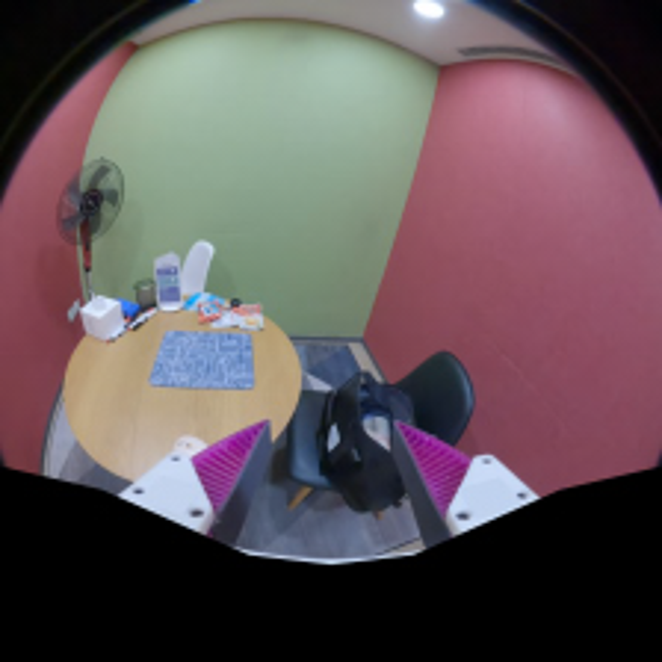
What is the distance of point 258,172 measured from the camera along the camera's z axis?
4.302 feet

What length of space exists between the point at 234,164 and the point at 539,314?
1760 mm

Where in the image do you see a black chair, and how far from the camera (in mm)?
(308, 441), 865 mm

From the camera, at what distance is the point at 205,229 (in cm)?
140.9

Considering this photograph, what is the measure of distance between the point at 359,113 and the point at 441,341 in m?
1.539

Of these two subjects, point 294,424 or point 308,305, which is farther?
point 308,305

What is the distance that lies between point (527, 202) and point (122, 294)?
98.67 inches

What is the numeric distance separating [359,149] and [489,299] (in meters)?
1.218

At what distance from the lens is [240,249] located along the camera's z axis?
61.50 inches

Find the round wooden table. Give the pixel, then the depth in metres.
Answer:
(134,409), 0.467 metres

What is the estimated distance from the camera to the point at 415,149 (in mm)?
1435

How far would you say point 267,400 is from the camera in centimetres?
62.8

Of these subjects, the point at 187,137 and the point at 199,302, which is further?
the point at 187,137

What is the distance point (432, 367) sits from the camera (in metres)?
0.907

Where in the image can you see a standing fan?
[96, 202]

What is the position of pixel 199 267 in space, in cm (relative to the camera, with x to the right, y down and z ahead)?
(-69.9, -33.2, 121.6)

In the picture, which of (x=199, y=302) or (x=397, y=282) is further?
(x=397, y=282)

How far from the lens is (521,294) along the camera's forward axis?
0.881 meters

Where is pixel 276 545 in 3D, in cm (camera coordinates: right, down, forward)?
(-24.3, 94.9, 81.1)

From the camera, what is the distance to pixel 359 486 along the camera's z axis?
61.3 cm
